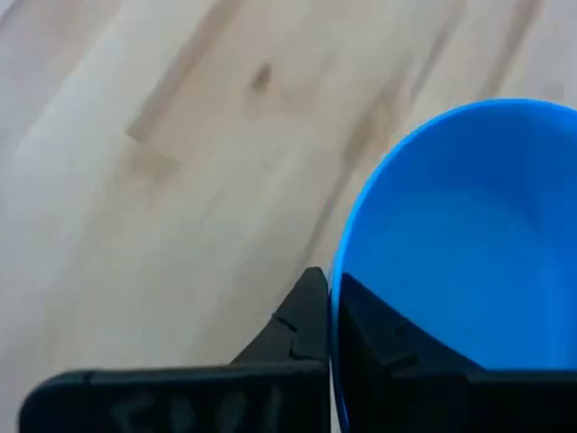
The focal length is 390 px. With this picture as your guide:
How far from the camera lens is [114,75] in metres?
0.219

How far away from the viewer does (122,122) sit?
21.5cm

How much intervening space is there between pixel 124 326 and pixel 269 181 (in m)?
0.106

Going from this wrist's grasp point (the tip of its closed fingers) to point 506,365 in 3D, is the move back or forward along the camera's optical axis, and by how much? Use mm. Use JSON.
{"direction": "forward", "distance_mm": 25}

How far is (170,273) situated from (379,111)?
14.8 cm

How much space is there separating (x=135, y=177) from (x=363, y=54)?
0.490ft

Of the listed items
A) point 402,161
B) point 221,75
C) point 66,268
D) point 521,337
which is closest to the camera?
point 402,161

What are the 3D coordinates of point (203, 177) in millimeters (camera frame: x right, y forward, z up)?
(-46, 213, 21)

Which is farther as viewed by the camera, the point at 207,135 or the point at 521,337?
the point at 207,135

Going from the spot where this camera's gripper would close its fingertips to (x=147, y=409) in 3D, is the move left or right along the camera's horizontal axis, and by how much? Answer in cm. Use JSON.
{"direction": "left", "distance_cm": 2.6}

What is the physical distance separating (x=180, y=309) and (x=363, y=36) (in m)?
0.189

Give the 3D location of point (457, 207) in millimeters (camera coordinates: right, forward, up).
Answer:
(60, 136, 3)

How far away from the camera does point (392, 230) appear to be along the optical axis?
13.0cm

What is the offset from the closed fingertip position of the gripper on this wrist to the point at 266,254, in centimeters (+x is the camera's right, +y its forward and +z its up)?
(-2.5, 9.9, 0.0)

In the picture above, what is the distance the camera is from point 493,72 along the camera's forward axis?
9.27 inches

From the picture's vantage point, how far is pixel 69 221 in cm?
20.4

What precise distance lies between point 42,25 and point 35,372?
0.186 m

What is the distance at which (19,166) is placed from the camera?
0.680 feet

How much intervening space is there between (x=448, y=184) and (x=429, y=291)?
37mm

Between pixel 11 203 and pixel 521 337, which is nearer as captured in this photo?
pixel 521 337

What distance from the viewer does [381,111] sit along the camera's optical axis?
22.6 centimetres

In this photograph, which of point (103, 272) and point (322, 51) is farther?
point (322, 51)

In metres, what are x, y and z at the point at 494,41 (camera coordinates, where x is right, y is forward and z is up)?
(0.129, 0.239, 0.109)

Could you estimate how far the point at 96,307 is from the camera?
0.651 feet

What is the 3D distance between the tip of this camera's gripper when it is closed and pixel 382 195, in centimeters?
3.5

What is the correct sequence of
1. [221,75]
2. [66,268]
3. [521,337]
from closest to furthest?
1. [521,337]
2. [66,268]
3. [221,75]

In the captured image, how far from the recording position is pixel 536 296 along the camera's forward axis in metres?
0.140
